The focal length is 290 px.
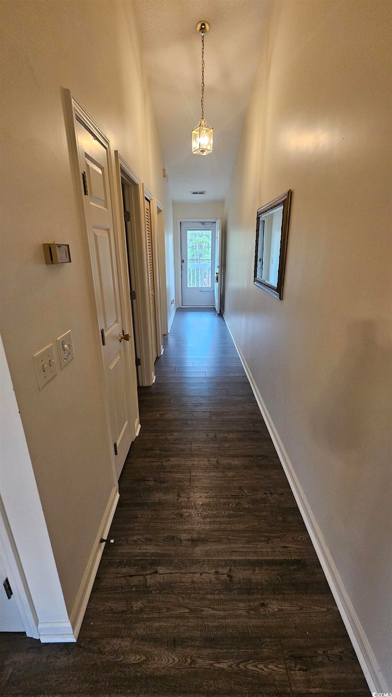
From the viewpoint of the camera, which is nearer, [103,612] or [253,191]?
[103,612]

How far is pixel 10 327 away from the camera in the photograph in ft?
2.59

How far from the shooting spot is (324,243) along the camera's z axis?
55.7 inches

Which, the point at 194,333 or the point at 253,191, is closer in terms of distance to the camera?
the point at 253,191

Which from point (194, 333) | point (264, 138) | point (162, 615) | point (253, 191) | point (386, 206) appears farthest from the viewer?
point (194, 333)

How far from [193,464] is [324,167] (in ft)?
6.36

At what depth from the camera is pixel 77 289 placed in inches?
48.4

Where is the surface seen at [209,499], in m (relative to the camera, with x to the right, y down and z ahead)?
(0.08, 0.93, 1.79)

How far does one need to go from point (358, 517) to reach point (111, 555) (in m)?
1.17

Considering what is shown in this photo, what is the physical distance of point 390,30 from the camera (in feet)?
3.01

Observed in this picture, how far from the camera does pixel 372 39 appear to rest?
39.9 inches

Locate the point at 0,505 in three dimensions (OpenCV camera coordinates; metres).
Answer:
(-0.62, 0.50, 0.93)

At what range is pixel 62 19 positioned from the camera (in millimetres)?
1053

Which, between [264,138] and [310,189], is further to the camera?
[264,138]

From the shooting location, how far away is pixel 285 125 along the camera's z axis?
203 centimetres

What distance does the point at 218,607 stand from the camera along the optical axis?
4.12 feet

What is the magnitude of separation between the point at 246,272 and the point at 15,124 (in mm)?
3097

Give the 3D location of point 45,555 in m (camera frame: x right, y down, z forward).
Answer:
(-0.52, 0.71, 1.01)

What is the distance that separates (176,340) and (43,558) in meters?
3.91

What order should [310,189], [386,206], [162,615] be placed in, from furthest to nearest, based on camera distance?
[310,189] > [162,615] > [386,206]

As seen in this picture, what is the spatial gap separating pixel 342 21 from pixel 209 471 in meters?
2.41

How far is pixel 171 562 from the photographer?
143cm

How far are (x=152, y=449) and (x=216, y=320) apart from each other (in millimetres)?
4167
